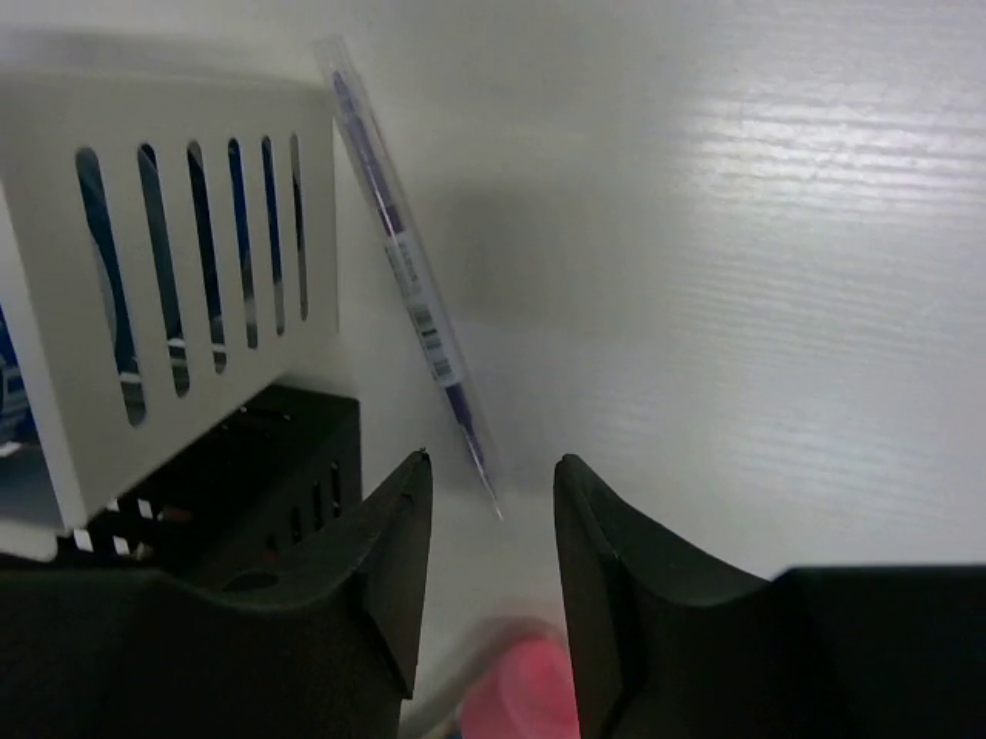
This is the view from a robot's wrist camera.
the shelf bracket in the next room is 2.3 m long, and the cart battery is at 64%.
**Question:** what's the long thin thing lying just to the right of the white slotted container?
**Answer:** it's a thin pen or pen refill with a barcode label on it.

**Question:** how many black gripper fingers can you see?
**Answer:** there are two.

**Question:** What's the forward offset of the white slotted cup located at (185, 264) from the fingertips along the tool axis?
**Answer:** 1.6 centimeters

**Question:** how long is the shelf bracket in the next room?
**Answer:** 2.3 m

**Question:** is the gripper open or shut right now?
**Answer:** it's open, with a gap between its fingertips.

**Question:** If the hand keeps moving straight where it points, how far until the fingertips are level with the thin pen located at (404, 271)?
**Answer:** 6.2 centimeters

